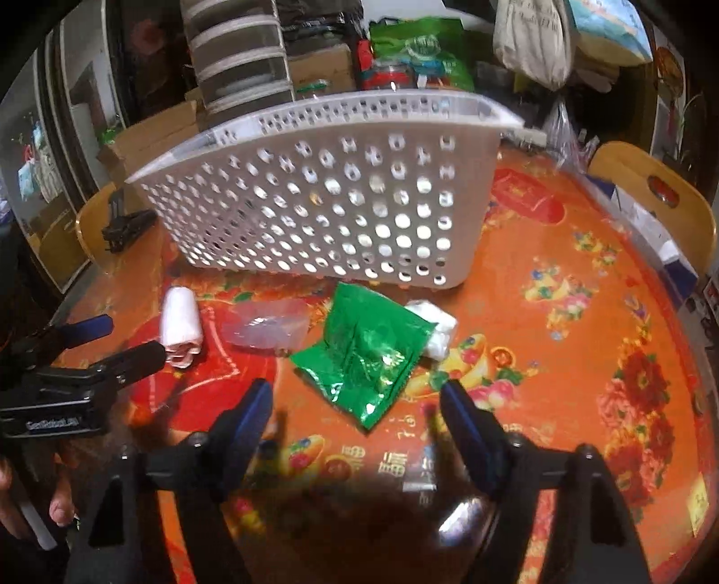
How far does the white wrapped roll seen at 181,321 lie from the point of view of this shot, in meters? 0.170
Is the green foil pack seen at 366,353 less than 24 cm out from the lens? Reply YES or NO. YES
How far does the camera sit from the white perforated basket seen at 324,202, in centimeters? 14.5
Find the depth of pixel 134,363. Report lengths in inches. 4.5
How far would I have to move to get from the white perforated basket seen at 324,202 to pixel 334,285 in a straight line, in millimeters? 81
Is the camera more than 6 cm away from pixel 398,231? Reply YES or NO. YES
